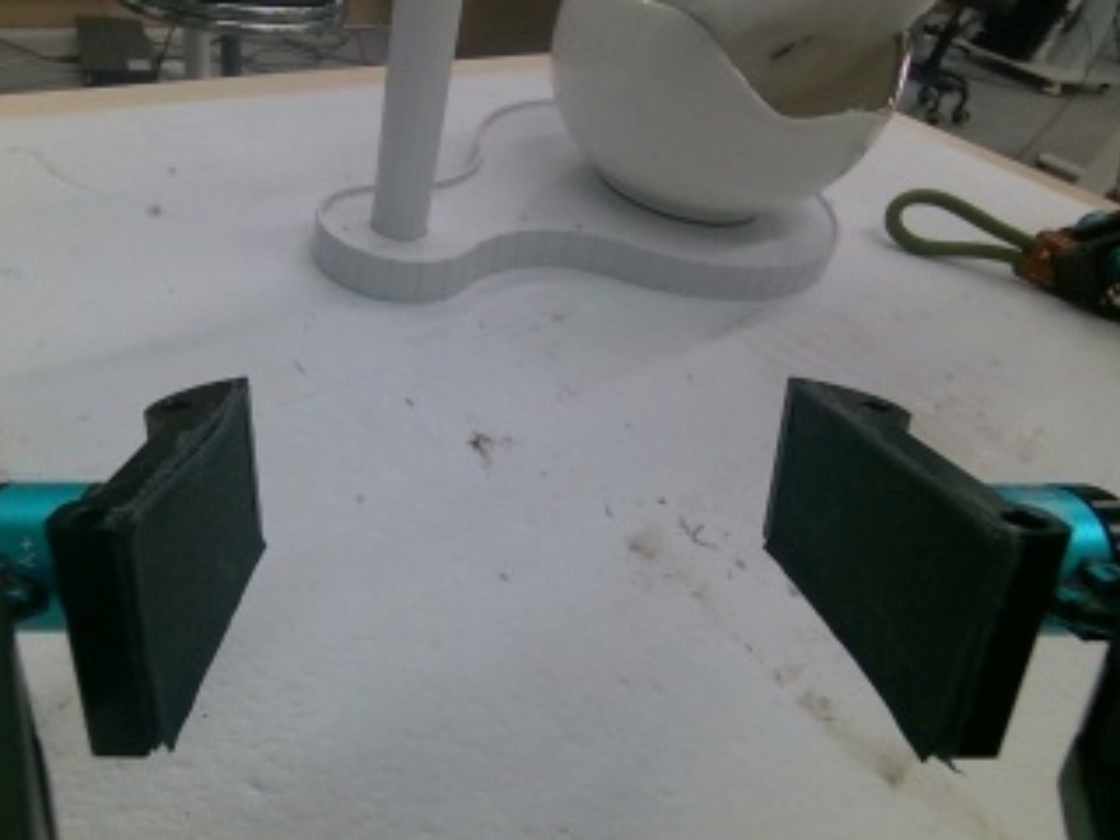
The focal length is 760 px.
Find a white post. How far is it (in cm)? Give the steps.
Location: (418, 89)
Endpoints: (384, 115), (444, 122)
Apparent span = √((444 − 384)² + (122 − 115)²) = 60 px
Real span ≈ 1.9 cm
Depth = focal length × real span / apparent span = 760 × 1.9 / 60 = 24.1 cm
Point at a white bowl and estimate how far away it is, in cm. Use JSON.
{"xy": [722, 96], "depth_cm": 25.8}
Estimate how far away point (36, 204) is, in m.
0.268
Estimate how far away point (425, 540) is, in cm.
18.3
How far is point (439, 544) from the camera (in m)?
0.183
